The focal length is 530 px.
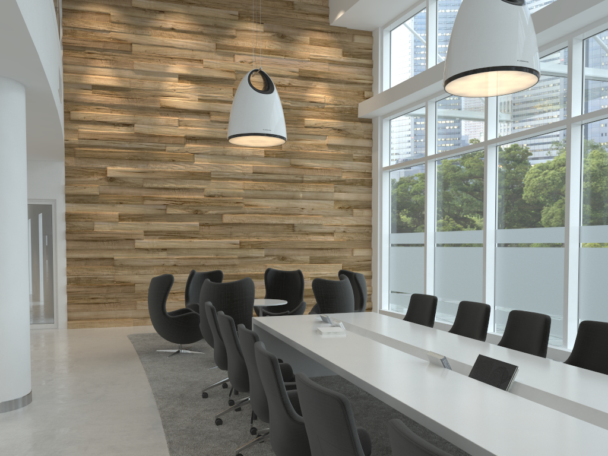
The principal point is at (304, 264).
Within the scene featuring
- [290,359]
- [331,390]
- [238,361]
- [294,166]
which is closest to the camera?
[331,390]

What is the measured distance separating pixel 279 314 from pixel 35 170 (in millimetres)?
5229

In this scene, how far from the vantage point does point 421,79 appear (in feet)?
30.3

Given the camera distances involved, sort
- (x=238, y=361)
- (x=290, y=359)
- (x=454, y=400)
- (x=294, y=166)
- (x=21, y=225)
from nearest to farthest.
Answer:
(x=454, y=400)
(x=238, y=361)
(x=21, y=225)
(x=290, y=359)
(x=294, y=166)

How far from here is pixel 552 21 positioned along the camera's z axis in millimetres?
6592

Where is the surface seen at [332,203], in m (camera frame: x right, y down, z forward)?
(0.61, -1.30, 11.21)

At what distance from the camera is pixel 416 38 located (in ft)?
33.7

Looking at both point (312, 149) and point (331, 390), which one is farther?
point (312, 149)

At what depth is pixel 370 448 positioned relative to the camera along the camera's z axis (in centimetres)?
267

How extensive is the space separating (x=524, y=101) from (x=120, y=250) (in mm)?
7429

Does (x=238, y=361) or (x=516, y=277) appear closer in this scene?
(x=238, y=361)

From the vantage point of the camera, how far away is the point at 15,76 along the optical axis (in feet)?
15.9

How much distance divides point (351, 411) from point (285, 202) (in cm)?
908

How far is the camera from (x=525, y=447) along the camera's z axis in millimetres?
2115

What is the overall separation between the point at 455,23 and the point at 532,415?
12.8 ft

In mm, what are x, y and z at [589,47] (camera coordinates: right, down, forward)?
(3649, -2779, 6734)

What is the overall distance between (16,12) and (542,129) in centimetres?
641

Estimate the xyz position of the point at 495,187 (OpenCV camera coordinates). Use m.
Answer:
(3.04, -1.22, 8.37)

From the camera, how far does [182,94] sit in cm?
1024

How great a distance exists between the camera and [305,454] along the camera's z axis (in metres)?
2.83

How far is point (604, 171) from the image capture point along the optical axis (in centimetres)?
655

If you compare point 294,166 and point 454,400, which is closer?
point 454,400

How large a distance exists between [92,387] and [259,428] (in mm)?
2359
